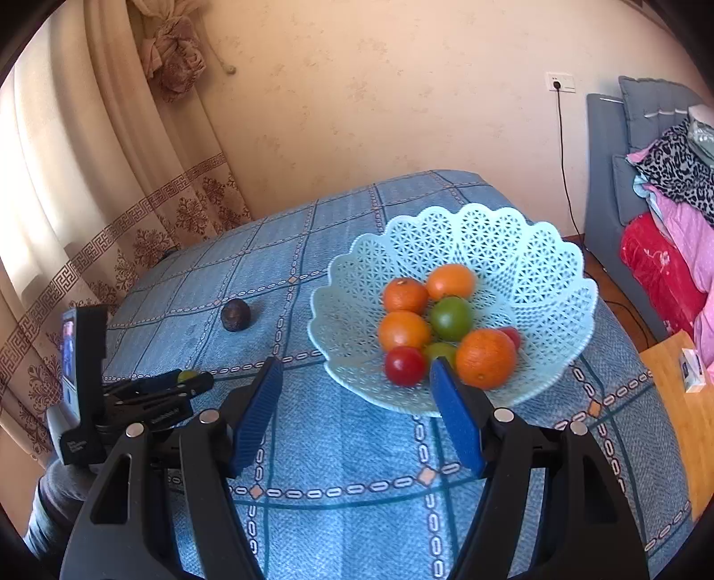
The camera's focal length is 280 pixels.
More than 48 cm between the camera and the lacy basket at (535, 267)?
No
How far into the scene is pixel (195, 430), counting from the camera in cm? Tell me briefly.
Roughly 6.5 cm from the viewpoint.
Which one is closer to the lens, pixel (555, 203) or pixel (566, 334), in this image? Tell me briefly.
It looks like pixel (566, 334) is nearer.
how much behind pixel (415, 78) is pixel (228, 166)
Use cm. Tell me briefly.
24.0 cm, approximately.
Need depth of pixel (480, 397) from the camera. Use cm. Tell me briefly.
About 8.4 cm from the camera.
the depth at pixel (377, 453) in cm? Tell me briefly.
Approximately 16.4 cm.
How far from the lacy basket at (535, 267) is pixel (566, 334) in cm? Tell me briefly.
8.3 cm
